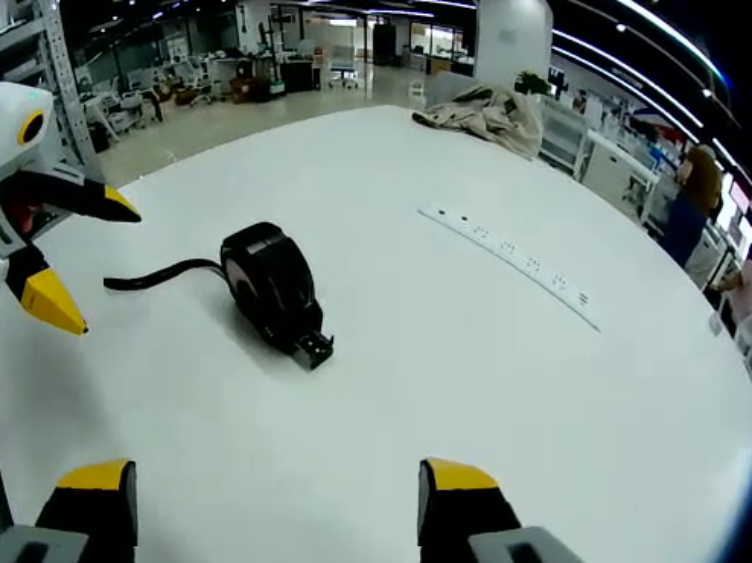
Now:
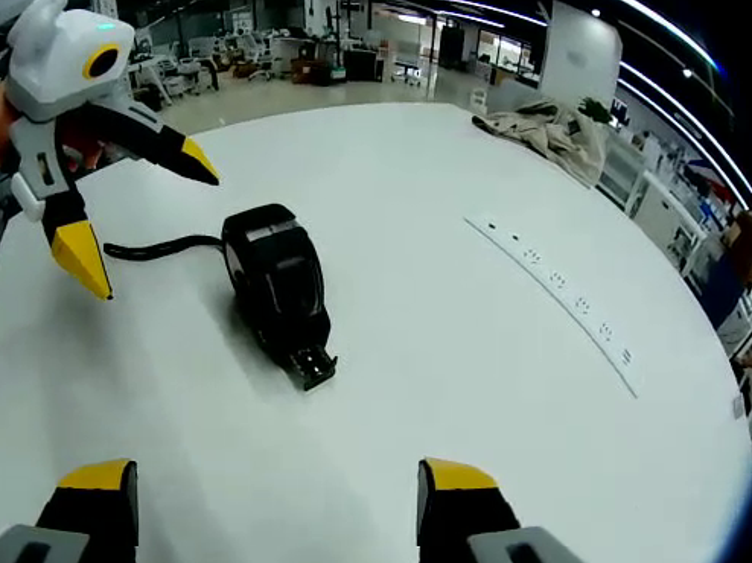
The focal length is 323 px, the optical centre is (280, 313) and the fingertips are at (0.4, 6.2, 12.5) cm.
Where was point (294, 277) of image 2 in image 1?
[291, 277]
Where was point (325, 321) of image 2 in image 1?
[318, 311]
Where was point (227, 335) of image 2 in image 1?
[234, 337]
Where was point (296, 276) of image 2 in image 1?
[292, 276]
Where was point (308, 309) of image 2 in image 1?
[304, 302]
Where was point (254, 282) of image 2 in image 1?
[259, 287]
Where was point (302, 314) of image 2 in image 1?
[299, 307]
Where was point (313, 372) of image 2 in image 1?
[316, 352]
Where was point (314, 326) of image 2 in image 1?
[310, 315]
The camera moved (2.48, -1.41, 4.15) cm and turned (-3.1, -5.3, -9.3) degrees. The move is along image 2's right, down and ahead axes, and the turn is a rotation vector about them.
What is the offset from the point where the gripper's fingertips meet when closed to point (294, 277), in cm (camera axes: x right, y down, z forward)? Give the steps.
Match in image 1: (291, 277)
Lens distortion: small
Without the rotation = (291, 277) rotated by (3.1, 5.3, 9.3) degrees = (328, 264)
Parallax in x = 328 - 294 = 34 px
Pixels from centre = 328 - 280 = 48 px
Depth = (focal length * move right - pixels from centre * move ahead) / parallax = (323 * 2.48 - 48 * 4.15) / 34 = (801.04 - 199.2) / 34 = 601.84 / 34 = 17.7 cm
Right of the camera = (x - centre x) * depth / focal length = (294 - 280) * 17.7 / 323 = 0.8 cm
Down from the camera = (y - centre y) * depth / focal length = (277 - 313) * 17.7 / 323 = -2.0 cm
Offset = (right, down, depth) - fingertips = (0.8, -2.0, 17.7) - (0.4, 6.2, 12.5) = (0.4, -8.2, 5.2) cm
Between the fingers? no
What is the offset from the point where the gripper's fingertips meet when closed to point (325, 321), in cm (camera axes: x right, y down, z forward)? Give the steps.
Match in image 1: (318, 311)
Lens distortion: small
Without the rotation = (318, 311) rotated by (3.1, 5.3, 9.3) degrees = (350, 302)
Parallax in x = 350 - 325 = 25 px
Pixels from centre = 350 - 280 = 70 px
Depth = (focal length * move right - pixels from centre * move ahead) / parallax = (323 * 2.48 - 70 * 4.15) / 25 = (801.04 - 290.5) / 25 = 510.54 / 25 = 20.4 cm
Right of the camera = (x - centre x) * depth / focal length = (325 - 280) * 20.4 / 323 = 2.8 cm
Down from the camera = (y - centre y) * depth / focal length = (321 - 313) * 20.4 / 323 = 0.5 cm
Offset = (right, down, depth) - fingertips = (2.8, 0.5, 20.4) - (0.4, 6.2, 12.5) = (2.4, -5.7, 7.9) cm
Between the fingers? no
